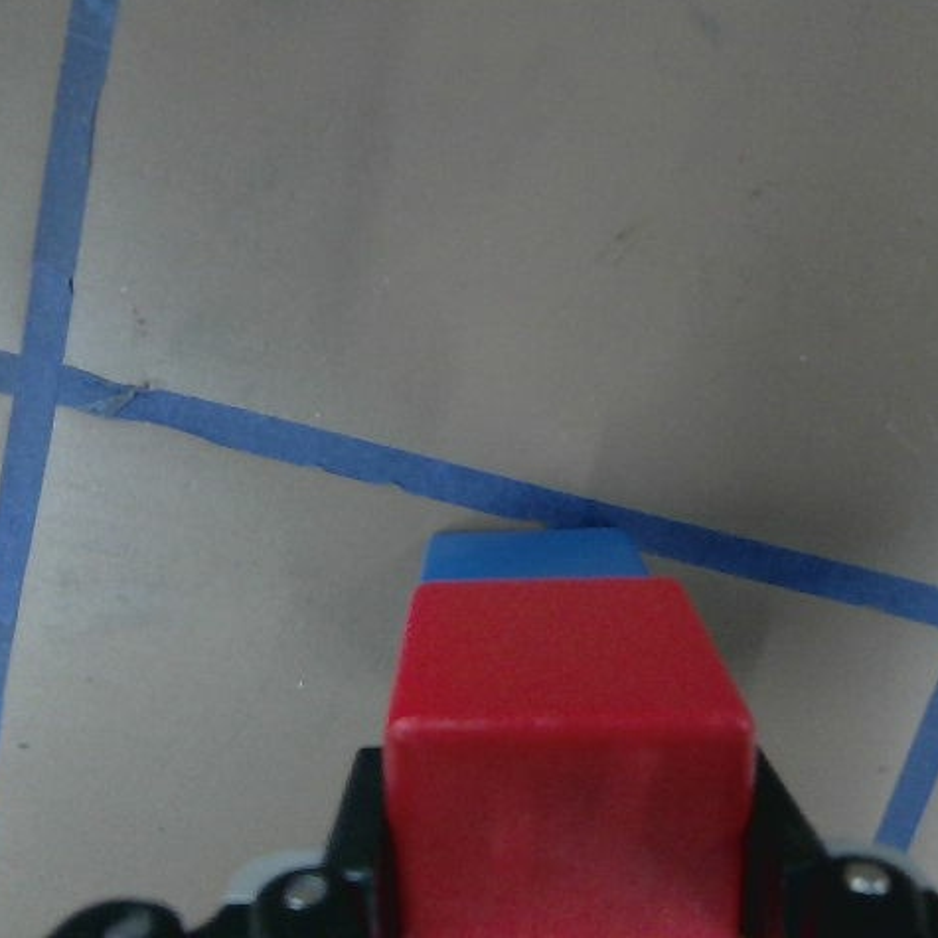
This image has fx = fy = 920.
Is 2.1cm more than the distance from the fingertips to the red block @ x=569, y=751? nope
